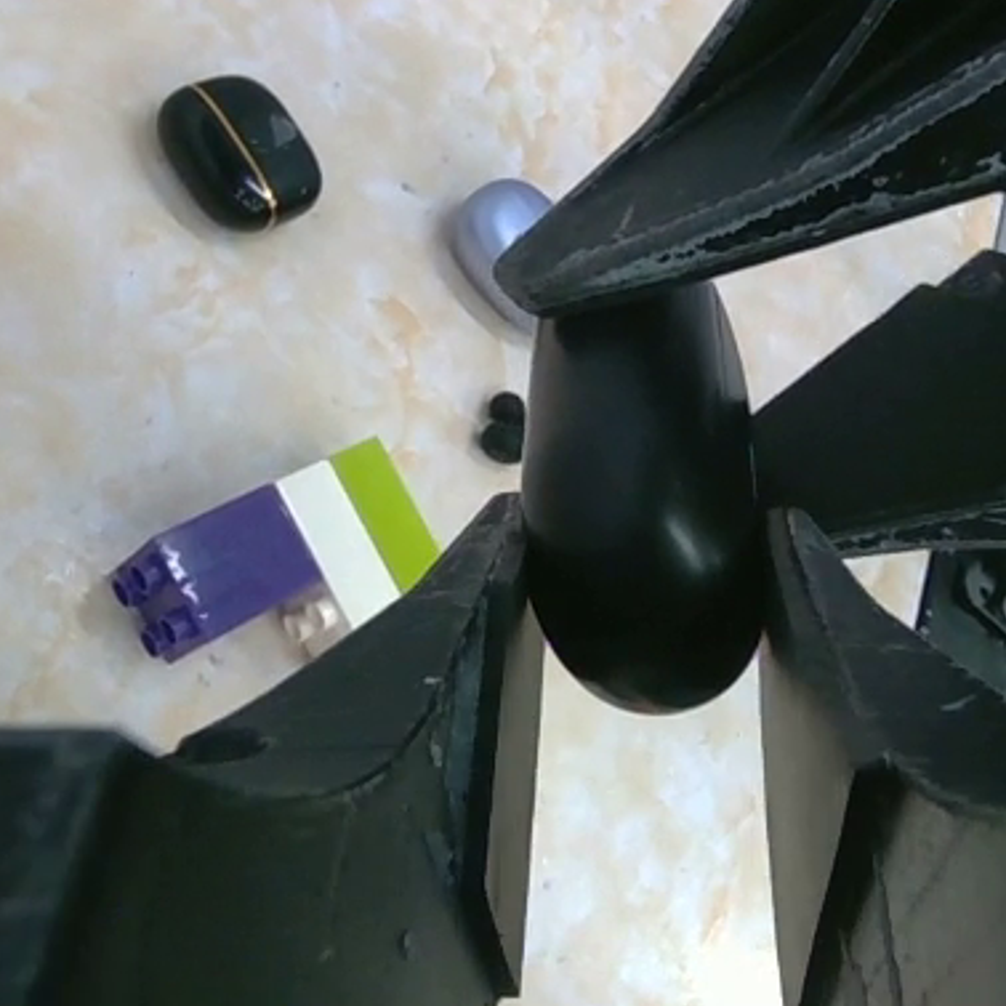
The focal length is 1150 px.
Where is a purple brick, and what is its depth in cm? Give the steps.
Pixel: (224, 565)
Endpoints: (137, 612), (300, 532)
Size in the image = √((300 − 137)² + (612 − 532)²) = 182 px
Real size ≈ 4.8 cm
Depth = focal length × real size / size in the image = 1150 × 4.8 / 182 = 30.3 cm
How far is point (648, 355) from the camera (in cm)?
13.4
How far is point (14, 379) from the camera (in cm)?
32.6
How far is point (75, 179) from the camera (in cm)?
35.9
